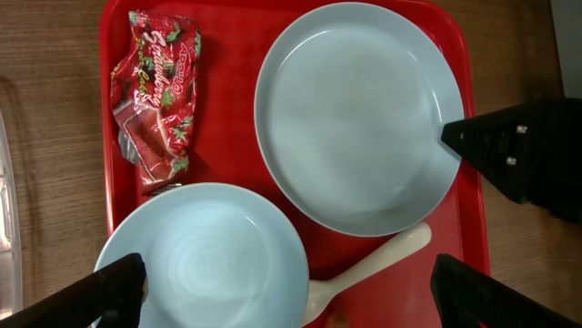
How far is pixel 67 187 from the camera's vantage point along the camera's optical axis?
0.631 feet

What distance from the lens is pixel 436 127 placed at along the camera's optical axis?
0.267m

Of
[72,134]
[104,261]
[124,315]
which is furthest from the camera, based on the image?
[72,134]

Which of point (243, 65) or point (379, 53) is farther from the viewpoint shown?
point (379, 53)

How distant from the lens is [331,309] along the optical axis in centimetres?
23.4

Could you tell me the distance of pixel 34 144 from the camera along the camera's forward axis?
0.618 feet

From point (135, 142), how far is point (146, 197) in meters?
0.040

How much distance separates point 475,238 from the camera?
266 millimetres

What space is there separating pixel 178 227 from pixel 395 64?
22.2cm

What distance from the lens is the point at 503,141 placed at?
198 millimetres

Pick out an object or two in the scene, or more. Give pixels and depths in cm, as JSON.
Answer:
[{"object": "wrapper", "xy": [155, 100], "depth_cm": 19.8}]

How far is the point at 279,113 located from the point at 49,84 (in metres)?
0.156

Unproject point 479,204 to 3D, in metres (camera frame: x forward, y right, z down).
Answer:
(0.264, 0.169, 0.036)

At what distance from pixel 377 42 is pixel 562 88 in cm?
24.0

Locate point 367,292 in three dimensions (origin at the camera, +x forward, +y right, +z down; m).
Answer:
(0.244, 0.063, 0.106)

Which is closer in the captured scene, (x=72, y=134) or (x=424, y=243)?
(x=72, y=134)

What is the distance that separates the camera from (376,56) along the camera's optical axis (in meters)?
0.256

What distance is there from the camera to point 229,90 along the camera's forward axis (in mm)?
223
